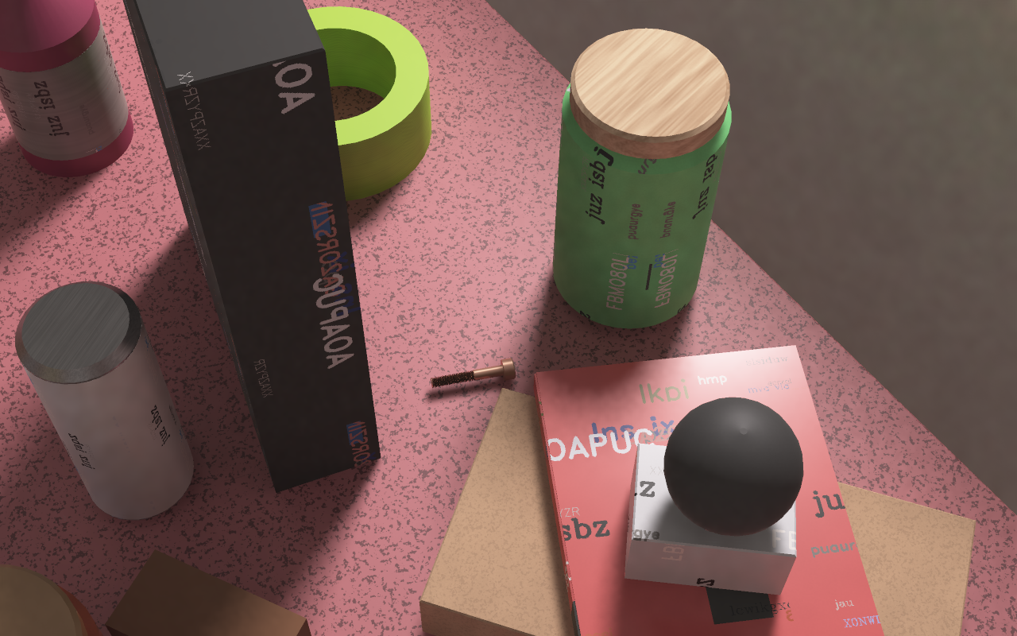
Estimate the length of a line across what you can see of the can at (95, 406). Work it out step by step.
Actual size ≈ 5.1 cm
Endpoints: (55, 427), (162, 374)
Apparent size = √((162 - 55)² + (427 - 374)²) = 119 px
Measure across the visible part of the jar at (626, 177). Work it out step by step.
Actual size ≈ 7.9 cm
Endpoints: (558, 173), (718, 183)
Apparent size = √((718 - 558)² + (183 - 173)²) = 160 px
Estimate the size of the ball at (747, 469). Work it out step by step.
Actual size ≈ 5.5 cm
Endpoints: (666, 449), (801, 483)
Apparent size = √((801 - 666)² + (483 - 449)²) = 139 px
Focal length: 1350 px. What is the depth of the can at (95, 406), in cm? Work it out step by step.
Distance = focal length × actual size / apparent size = 1350 × 5.1 / 119 = 57.9 cm
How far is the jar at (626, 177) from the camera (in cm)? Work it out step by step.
Distance = focal length × actual size / apparent size = 1350 × 7.9 / 160 = 66.7 cm
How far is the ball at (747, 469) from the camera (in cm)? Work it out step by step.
Distance = focal length × actual size / apparent size = 1350 × 5.5 / 139 = 53.4 cm
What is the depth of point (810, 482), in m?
0.63
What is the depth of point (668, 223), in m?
0.66
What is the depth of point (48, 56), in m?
0.72
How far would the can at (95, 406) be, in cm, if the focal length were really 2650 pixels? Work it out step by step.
Distance = focal length × actual size / apparent size = 2650 × 5.1 / 119 = 113.6 cm
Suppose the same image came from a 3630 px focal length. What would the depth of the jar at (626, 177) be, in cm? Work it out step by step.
Distance = focal length × actual size / apparent size = 3630 × 7.9 / 160 = 179.2 cm
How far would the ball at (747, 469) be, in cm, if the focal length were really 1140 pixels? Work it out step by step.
Distance = focal length × actual size / apparent size = 1140 × 5.5 / 139 = 45.1 cm
